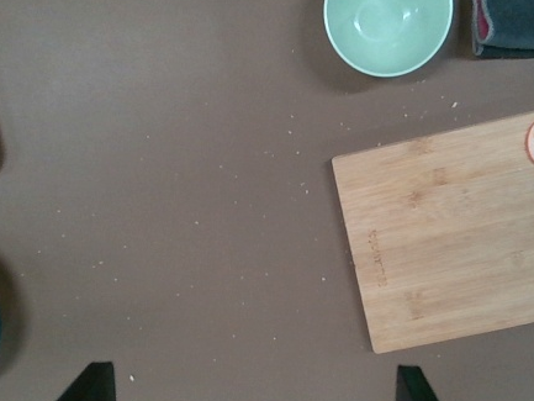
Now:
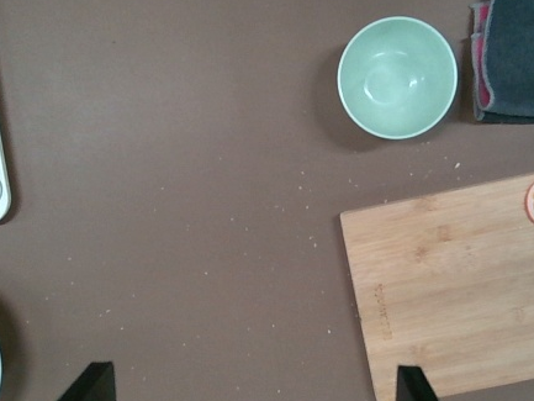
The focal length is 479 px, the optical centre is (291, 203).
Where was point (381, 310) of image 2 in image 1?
[375, 256]
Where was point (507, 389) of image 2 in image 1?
[504, 333]
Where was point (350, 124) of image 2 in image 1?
[340, 62]
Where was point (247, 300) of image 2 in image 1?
[239, 249]
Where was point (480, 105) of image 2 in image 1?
[478, 38]
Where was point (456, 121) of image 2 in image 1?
[454, 57]
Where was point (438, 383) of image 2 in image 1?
[434, 329]
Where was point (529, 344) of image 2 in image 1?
[528, 289]
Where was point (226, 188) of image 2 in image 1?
[213, 134]
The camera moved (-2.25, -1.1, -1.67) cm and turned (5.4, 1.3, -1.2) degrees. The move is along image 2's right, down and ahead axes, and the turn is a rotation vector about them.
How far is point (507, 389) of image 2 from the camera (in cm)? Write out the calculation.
Same point in image 1: (504, 333)
Lens distortion: small
Corrected for the turn = (504, 333) rotated by (-5.4, -1.3, 1.2) degrees = (494, 386)
Disparity in x = 494 - 507 = -13 px
Pixels from centre = 494 - 291 = 203 px
Depth = (focal length * move right - pixels from centre * move ahead) / disparity = (479 * (-2.25) - 203 * (-1.67)) / (-13) = (-1077.75 - (-339.01)) / (-13) = -738.74 / (-13) = 56.8 cm
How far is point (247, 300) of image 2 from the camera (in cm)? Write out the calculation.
Same point in image 1: (239, 249)
Lens distortion: small
Corrected for the turn = (239, 249) rotated by (-5.4, -1.3, 1.2) degrees = (226, 294)
Disparity in x = 226 - 247 = -21 px
Pixels from centre = 226 - 291 = -65 px
Depth = (focal length * move right - pixels from centre * move ahead) / disparity = (479 * (-2.25) - (-65) * (-1.67)) / (-21) = (-1077.75 - 108.55) / (-21) = -1186.3 / (-21) = 56.5 cm
